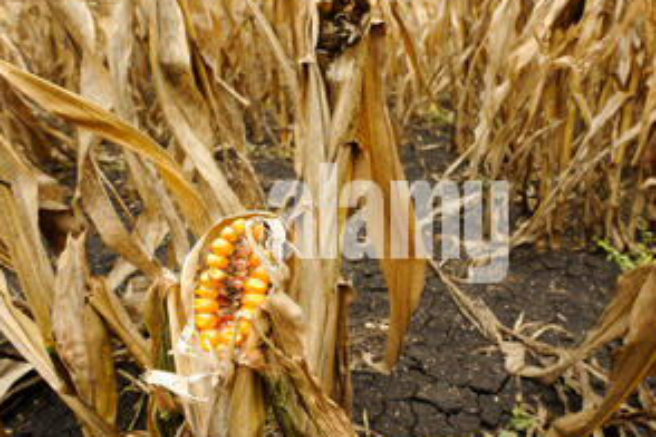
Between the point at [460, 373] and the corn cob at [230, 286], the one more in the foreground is the corn cob at [230, 286].
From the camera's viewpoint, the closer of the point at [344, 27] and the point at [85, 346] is the point at [344, 27].
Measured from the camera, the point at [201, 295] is 41.9 cm away.
